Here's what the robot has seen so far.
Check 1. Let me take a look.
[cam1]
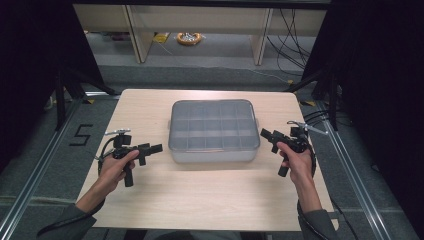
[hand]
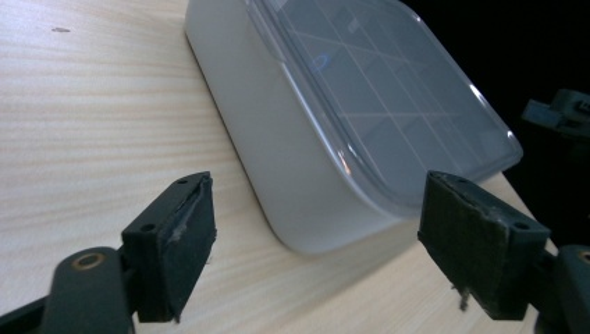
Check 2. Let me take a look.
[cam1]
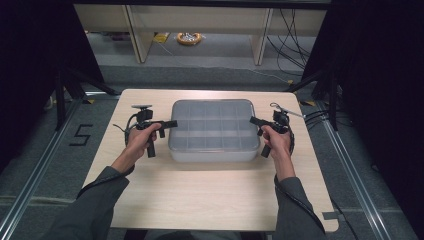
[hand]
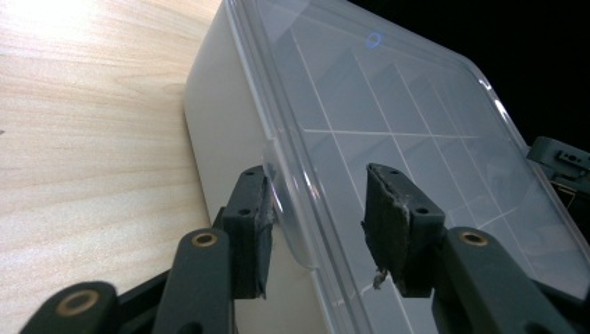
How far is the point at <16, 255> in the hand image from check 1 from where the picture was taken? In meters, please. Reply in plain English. The depth at the point at <16, 255> in the hand image from check 1 is 0.119 m.
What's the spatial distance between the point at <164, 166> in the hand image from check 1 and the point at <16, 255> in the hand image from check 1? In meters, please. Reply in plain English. distance from the point at <164, 166> in the hand image from check 1 to the point at <16, 255> in the hand image from check 1 is roughly 0.075 m
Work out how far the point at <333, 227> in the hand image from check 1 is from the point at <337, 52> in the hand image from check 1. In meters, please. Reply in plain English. Going straight from the point at <333, 227> in the hand image from check 1 to the point at <337, 52> in the hand image from check 1 covers 0.157 m.
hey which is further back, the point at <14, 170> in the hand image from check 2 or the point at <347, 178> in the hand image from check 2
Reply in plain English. As for the point at <14, 170> in the hand image from check 2 and the point at <347, 178> in the hand image from check 2, the farther away is the point at <347, 178> in the hand image from check 2.
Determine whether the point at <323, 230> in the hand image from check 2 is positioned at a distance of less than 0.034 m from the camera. No.
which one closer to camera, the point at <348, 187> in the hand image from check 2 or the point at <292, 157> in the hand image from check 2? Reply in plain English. Of the point at <348, 187> in the hand image from check 2 and the point at <292, 157> in the hand image from check 2, the lower depth value goes to the point at <292, 157> in the hand image from check 2.
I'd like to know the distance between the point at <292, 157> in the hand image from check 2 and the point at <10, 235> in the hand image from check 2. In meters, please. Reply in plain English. The point at <10, 235> in the hand image from check 2 lies at a distance from the point at <292, 157> in the hand image from check 2 of about 0.115 m.
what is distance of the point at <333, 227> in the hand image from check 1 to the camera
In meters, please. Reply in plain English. From where the picture was taken, the point at <333, 227> in the hand image from check 1 is about 0.160 m away.
